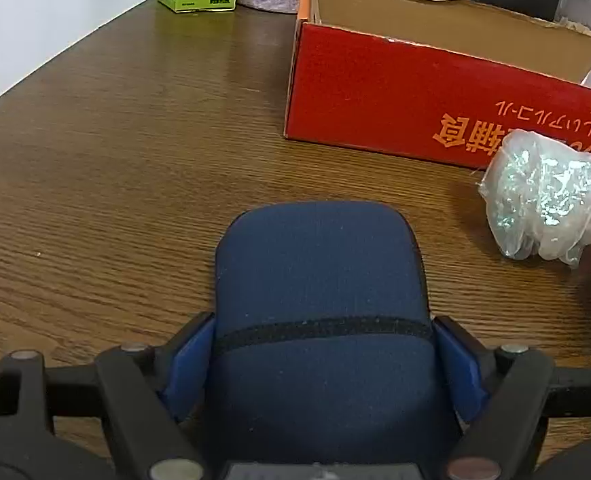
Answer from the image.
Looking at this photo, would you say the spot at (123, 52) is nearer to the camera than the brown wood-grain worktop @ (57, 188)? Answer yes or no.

No.

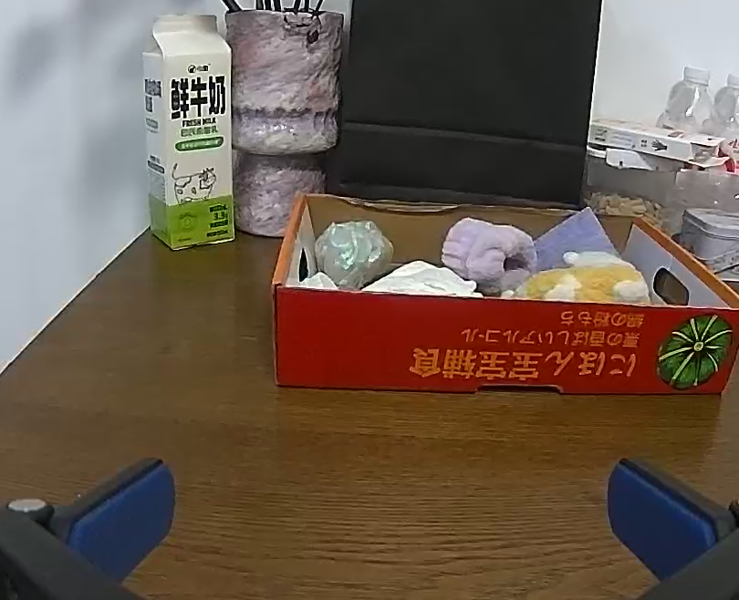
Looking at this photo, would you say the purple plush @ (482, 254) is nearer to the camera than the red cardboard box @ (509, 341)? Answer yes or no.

No.

